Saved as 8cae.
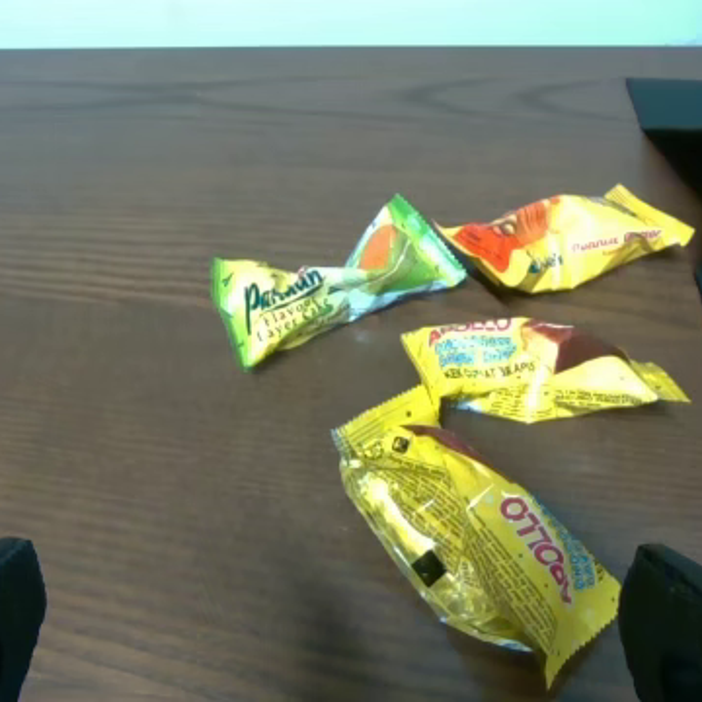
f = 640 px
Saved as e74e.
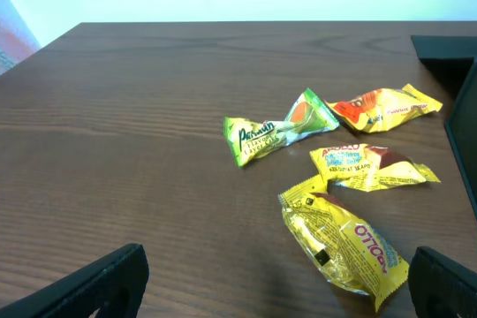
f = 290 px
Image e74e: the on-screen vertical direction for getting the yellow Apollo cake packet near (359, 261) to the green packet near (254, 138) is up
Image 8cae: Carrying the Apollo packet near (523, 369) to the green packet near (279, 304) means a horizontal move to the left in the frame.
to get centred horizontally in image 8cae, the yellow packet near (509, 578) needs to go left.
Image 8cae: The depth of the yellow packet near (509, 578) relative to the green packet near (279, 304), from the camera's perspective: closer.
